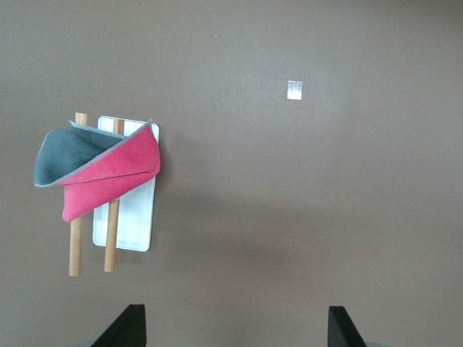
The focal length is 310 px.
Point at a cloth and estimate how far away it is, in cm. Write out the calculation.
Location: (98, 165)
Edge pixels: (39, 186), (151, 131)
Apparent size = sqrt((151 - 39)^2 + (186 - 131)^2) = 125 px
Actual size ≈ 17.7 cm
Depth = focal length * actual size / apparent size = 310 * 17.7 / 125 = 43.9 cm
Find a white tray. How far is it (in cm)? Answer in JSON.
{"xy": [136, 210], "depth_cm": 57.5}
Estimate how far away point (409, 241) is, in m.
0.594
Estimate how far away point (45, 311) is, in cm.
61.5
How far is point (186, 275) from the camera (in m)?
0.604
